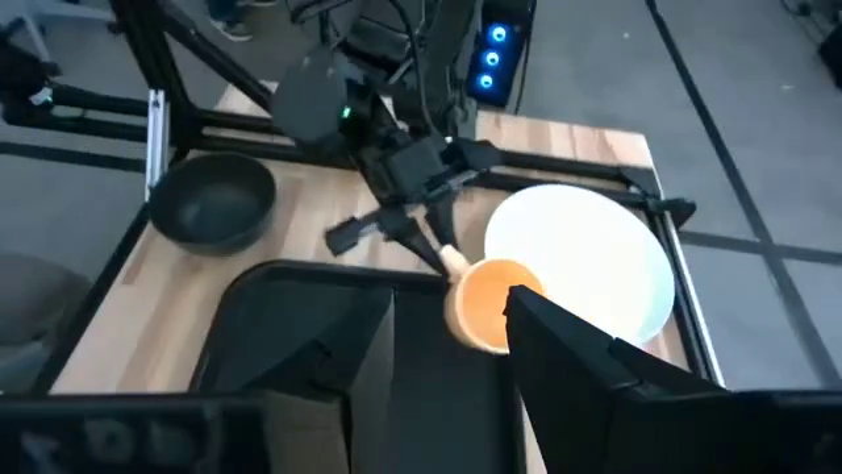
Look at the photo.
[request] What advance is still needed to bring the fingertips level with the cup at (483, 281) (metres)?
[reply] About 0.259 metres.
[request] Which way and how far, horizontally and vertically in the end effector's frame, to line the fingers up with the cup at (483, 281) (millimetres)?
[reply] Right: 48 millimetres, down: 122 millimetres.
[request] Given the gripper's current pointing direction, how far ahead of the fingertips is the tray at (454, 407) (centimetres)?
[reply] About 28.3 centimetres.
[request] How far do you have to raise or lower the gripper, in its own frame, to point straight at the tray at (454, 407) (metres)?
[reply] Down: 0.290 metres.
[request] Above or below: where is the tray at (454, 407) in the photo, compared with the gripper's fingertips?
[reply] Below.
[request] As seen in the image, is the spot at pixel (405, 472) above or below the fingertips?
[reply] Below.
